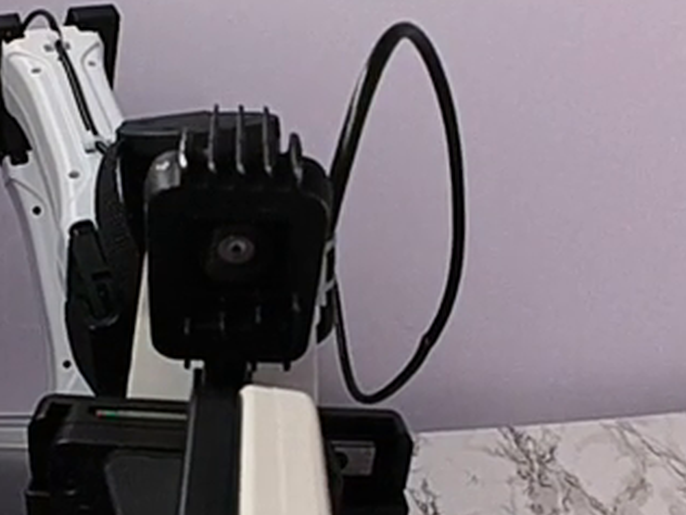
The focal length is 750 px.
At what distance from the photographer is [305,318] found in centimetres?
16.2

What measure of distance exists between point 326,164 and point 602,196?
30.3 centimetres

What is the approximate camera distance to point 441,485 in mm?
688

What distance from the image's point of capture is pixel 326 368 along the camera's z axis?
77.7cm

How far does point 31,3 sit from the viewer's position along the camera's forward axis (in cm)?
62.1

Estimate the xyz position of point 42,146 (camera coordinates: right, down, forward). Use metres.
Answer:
(-0.166, -0.064, 0.391)

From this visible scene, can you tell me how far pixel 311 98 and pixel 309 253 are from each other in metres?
0.56

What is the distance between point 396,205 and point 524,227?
0.14 metres

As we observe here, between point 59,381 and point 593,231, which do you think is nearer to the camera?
point 59,381

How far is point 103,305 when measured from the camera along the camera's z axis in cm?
29.7

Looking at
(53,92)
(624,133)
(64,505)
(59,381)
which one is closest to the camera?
(64,505)

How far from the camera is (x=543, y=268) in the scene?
2.598ft

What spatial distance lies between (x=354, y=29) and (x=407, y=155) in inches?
5.16

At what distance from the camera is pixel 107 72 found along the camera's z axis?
17.32 inches

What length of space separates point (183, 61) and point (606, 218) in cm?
46.9

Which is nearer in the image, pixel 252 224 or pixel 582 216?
pixel 252 224

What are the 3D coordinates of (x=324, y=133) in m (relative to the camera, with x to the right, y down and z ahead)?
(-0.016, -0.117, 0.707)

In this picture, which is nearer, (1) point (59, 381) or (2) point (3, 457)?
(1) point (59, 381)

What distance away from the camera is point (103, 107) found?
38.7 centimetres

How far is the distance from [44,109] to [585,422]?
660 mm

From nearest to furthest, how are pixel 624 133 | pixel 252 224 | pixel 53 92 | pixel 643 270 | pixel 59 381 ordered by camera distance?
pixel 252 224 → pixel 53 92 → pixel 59 381 → pixel 624 133 → pixel 643 270

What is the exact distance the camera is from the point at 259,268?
0.499 ft

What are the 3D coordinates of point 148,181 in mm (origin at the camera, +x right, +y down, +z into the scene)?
(-37, -15, 140)
